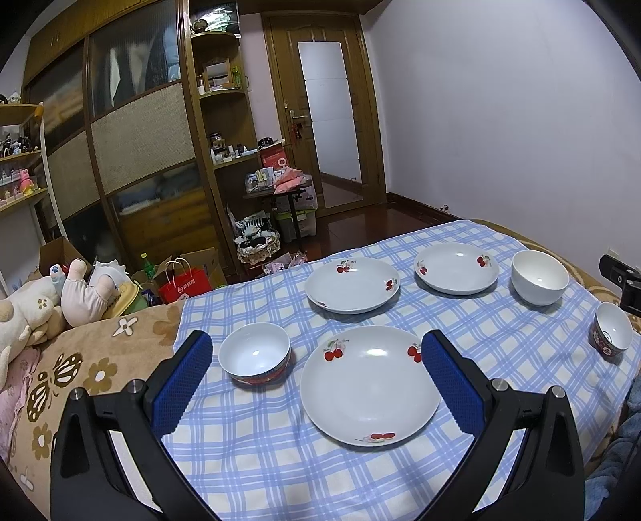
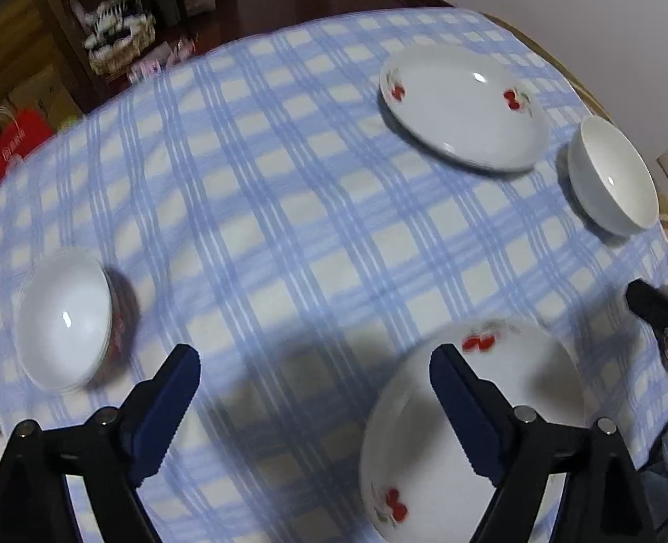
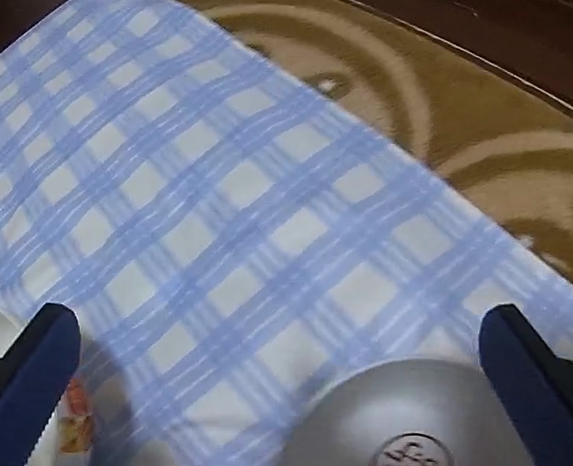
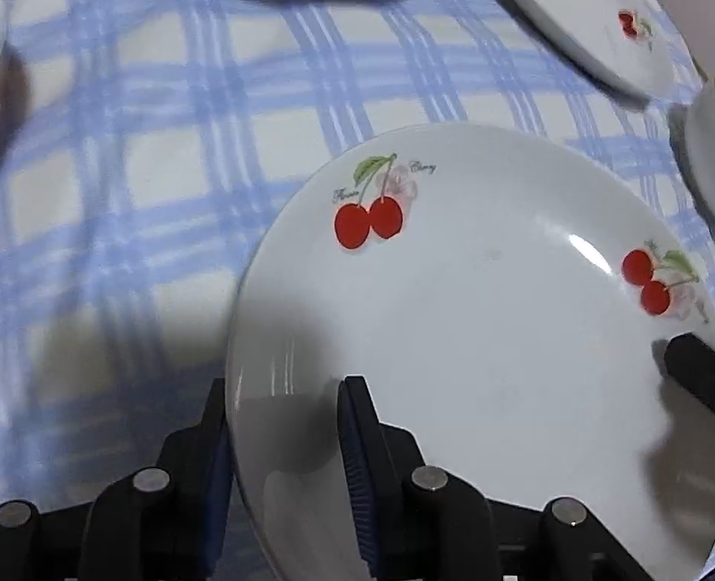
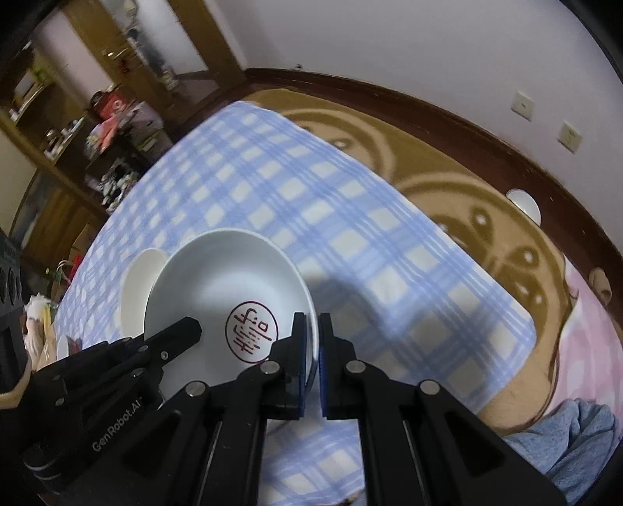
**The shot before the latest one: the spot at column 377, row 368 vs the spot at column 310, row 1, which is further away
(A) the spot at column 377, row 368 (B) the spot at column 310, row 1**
B

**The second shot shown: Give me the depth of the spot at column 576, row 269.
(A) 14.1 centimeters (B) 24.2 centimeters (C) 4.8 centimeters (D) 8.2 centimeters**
B

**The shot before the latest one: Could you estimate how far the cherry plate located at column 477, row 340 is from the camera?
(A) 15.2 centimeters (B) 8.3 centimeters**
A

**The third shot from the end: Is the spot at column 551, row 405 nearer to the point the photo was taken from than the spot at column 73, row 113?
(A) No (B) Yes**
B

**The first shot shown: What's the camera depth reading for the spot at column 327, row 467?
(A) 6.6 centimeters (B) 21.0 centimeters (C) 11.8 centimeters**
B

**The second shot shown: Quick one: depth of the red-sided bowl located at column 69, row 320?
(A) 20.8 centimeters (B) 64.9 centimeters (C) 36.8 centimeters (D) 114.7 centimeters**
A

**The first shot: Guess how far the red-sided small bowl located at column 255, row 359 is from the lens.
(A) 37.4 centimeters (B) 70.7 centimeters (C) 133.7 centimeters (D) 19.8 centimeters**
A

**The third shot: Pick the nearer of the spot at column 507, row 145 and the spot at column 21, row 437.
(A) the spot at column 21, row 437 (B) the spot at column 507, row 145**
A

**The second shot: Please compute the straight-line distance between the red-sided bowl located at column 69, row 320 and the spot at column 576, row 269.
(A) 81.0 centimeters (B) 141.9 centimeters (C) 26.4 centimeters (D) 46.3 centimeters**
D

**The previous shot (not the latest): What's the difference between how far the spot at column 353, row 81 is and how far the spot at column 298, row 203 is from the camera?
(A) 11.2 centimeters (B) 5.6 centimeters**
B

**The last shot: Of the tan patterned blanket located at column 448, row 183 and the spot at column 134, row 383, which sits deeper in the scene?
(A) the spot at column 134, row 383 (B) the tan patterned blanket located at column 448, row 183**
B

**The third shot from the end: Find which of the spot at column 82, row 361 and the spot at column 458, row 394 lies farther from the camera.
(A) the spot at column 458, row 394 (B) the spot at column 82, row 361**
B

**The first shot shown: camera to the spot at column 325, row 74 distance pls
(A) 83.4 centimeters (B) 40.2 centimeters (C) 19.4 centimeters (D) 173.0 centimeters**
D

